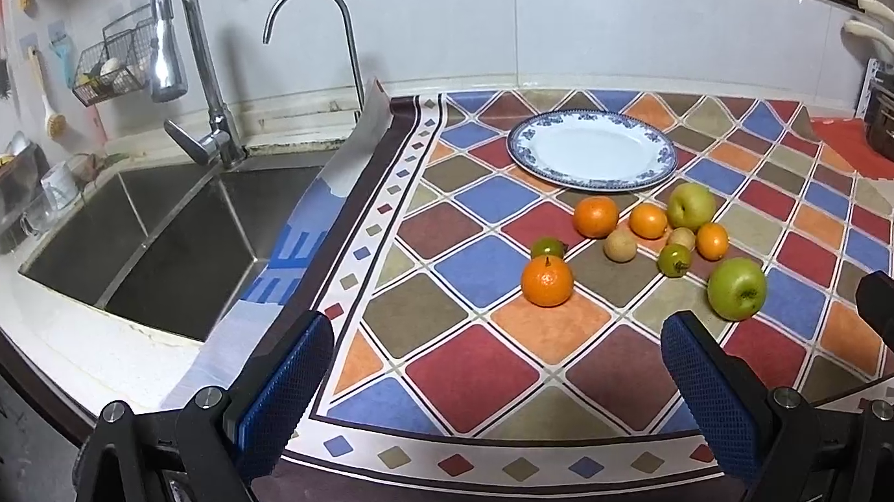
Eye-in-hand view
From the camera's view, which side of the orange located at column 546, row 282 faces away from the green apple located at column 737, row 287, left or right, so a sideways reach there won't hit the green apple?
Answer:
Left.
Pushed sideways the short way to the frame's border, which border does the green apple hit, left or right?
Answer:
Right.
